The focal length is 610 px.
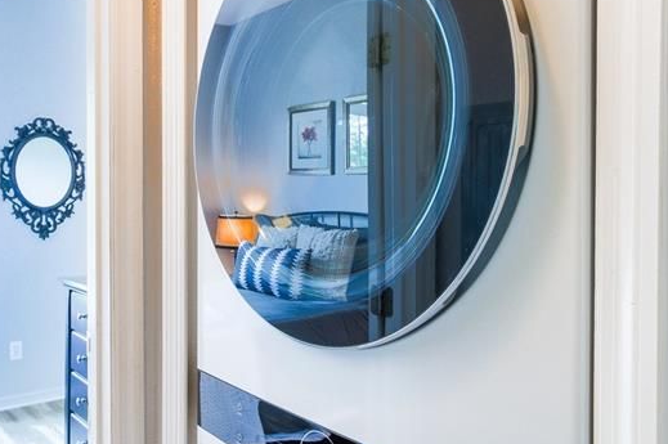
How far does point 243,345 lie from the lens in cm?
91

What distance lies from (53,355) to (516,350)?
3.72 metres

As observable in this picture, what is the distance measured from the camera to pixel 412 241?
0.64 metres

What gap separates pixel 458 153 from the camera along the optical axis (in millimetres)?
599

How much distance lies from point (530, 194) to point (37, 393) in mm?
3832

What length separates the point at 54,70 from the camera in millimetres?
3591

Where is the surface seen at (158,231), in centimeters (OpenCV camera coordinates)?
(-33, 2, 112)

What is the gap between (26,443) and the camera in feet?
10.0

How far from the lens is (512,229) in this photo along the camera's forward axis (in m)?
0.59

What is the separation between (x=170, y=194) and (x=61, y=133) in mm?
2954

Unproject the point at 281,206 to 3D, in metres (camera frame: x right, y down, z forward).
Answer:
(-0.08, -0.02, 0.82)

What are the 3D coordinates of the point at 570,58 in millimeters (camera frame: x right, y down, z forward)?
(196, -139, 547)

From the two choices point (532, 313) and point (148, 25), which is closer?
point (532, 313)

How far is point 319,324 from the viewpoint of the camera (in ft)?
2.47

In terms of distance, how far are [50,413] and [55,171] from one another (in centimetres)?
147

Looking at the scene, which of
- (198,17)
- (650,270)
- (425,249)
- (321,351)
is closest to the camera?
(650,270)

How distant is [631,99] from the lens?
1.70ft

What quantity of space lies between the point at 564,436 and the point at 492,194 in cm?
22

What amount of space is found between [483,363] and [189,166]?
610 millimetres

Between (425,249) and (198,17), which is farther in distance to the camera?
(198,17)

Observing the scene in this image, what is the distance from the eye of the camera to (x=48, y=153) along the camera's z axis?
3578 mm

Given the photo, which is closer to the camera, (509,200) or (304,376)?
(509,200)

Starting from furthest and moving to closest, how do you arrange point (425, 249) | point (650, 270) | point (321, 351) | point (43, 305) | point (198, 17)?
point (43, 305)
point (198, 17)
point (321, 351)
point (425, 249)
point (650, 270)
